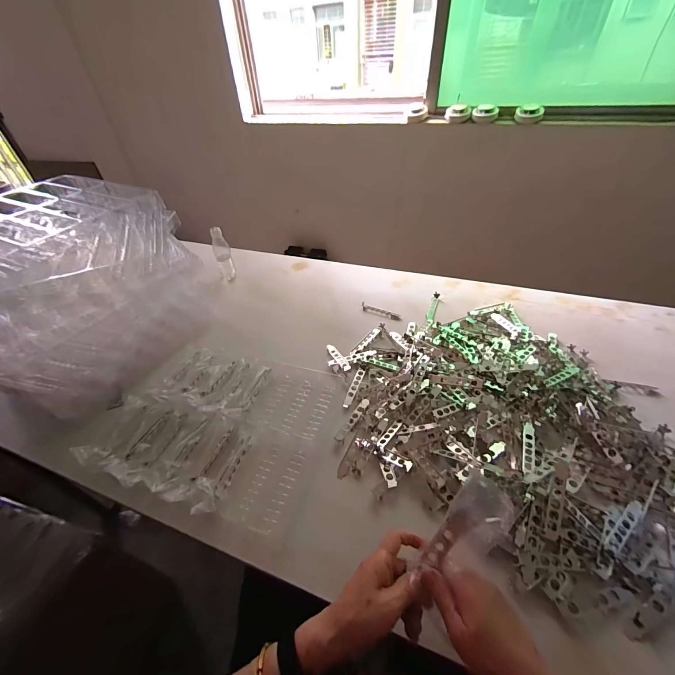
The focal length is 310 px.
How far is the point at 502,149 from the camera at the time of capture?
1.388 meters

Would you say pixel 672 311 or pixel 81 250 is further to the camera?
pixel 672 311

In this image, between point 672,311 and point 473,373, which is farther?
point 672,311

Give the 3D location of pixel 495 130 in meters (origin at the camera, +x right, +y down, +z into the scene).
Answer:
(0.665, -0.869, 1.311)

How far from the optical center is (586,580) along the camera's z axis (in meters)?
0.424

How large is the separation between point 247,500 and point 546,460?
1.684 feet

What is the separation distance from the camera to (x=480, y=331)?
0.784m

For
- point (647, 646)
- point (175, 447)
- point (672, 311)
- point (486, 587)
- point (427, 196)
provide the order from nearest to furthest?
point (486, 587)
point (647, 646)
point (175, 447)
point (672, 311)
point (427, 196)

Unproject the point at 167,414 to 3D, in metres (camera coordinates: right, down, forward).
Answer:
(-0.352, 0.159, 0.647)

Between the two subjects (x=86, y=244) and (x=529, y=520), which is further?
(x=86, y=244)

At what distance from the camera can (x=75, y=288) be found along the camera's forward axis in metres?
0.563

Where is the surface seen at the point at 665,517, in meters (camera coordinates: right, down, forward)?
(0.504, 0.276, 0.479)

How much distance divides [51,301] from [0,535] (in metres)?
0.541

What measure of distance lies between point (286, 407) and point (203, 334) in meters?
0.417

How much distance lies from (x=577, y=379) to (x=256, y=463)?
2.233 feet

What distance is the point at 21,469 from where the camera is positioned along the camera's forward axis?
3.007 ft

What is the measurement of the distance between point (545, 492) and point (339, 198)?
165.4cm

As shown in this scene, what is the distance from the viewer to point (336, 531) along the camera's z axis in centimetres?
52.1

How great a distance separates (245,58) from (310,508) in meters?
1.968

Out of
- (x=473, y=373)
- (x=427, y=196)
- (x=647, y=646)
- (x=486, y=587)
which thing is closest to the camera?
(x=486, y=587)

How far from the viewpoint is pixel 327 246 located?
1.954 m

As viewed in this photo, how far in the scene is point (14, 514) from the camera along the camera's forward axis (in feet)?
2.318

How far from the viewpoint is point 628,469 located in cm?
52.8
